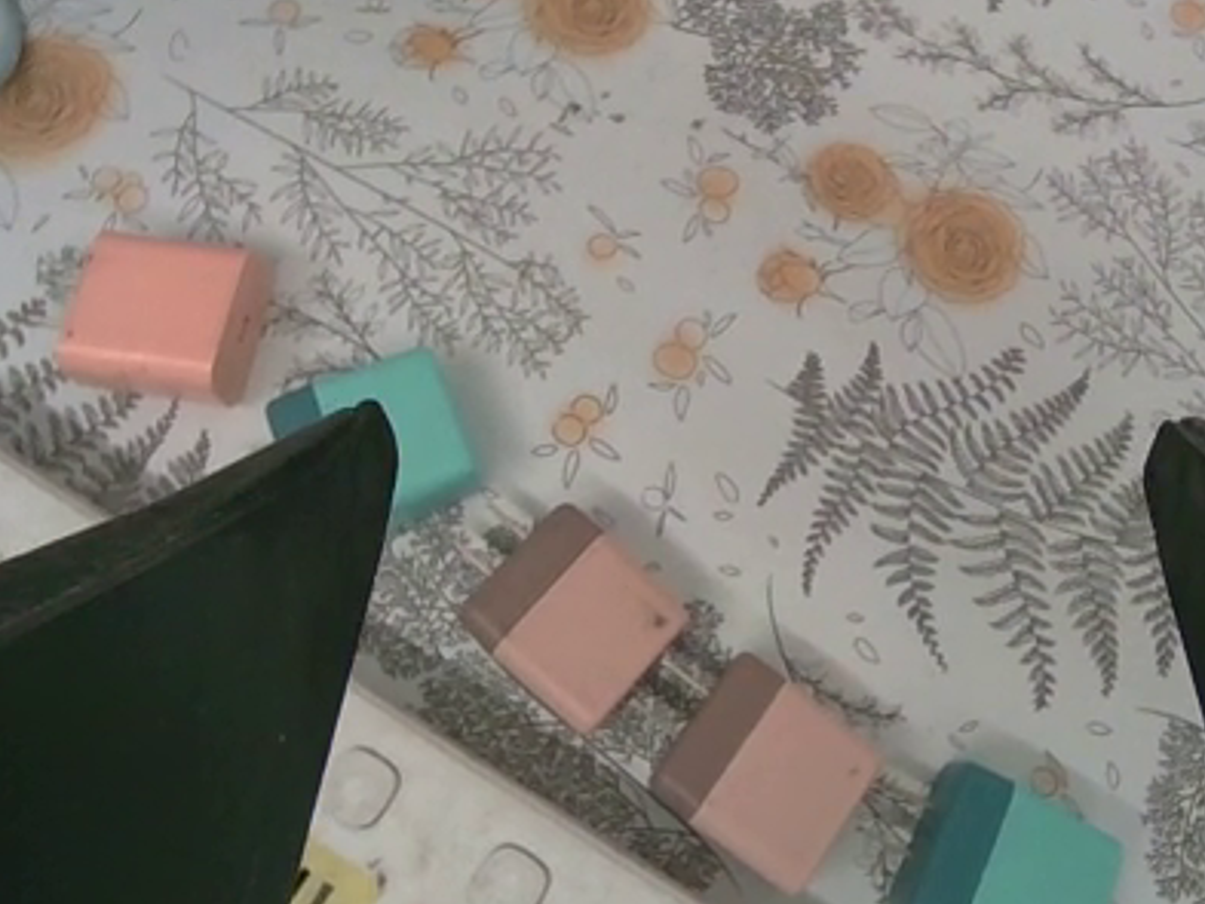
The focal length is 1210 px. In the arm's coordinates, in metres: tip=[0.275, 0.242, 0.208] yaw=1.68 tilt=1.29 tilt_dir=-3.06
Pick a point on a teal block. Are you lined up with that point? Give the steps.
Teal block: pixel (1053, 874)
Spot straight below the gripper: (708, 650)
Offset right in the image: about 0.086 m
Offset up in the image: about -0.055 m
Image right, in the arm's axes = (cos(yaw), sin(yaw)) = (cos(1.68), sin(1.68)) = (-0.109, 0.994)
Image up, in the arm's axes = (-sin(yaw), cos(yaw)) = (-0.994, -0.109)
Move = offset right * image right + offset up * image up = 0.086 * (-0.109, 0.994) + (-0.055) * (-0.994, -0.109) = (0.045, 0.091) m
New position = tip + move = (0.275, 0.242) + (0.045, 0.091) = (0.320, 0.333) m
Length of the move = sqrt(0.045^2 + 0.091^2) = 0.102 m
Lined up (within 0.02 m)? 0.102 >= 0.02, so no
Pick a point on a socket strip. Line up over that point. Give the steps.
Socket strip: pixel (452, 902)
Spot straight below the gripper: (708, 650)
Offset right in the image: about -0.058 m
Offset up in the image: about -0.061 m
Image right, in the arm's axes = (cos(yaw), sin(yaw)) = (cos(1.68), sin(1.68)) = (-0.109, 0.994)
Image up, in the arm's axes = (-sin(yaw), cos(yaw)) = (-0.994, -0.109)
Move = offset right * image right + offset up * image up = -0.058 * (-0.109, 0.994) + (-0.061) * (-0.994, -0.109) = (0.067, -0.051) m
New position = tip + move = (0.275, 0.242) + (0.067, -0.051) = (0.342, 0.191) m
Length of the move = sqrt(0.067^2 + (-0.051)^2) = 0.084 m
Lined up before moving (within 0.02 m)? 0.084 >= 0.02, so no
